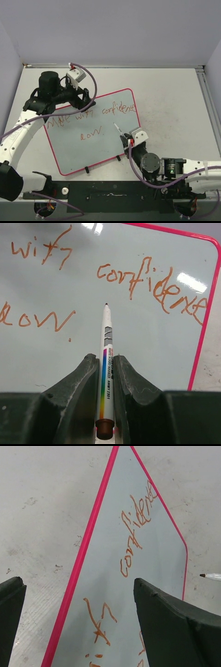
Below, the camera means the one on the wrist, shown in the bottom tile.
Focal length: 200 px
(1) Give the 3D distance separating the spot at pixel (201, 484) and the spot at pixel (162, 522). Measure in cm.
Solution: Around 29.3 cm
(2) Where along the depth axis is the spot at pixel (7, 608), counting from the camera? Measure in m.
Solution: Around 0.110 m
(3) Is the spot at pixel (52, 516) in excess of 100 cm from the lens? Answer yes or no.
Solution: No
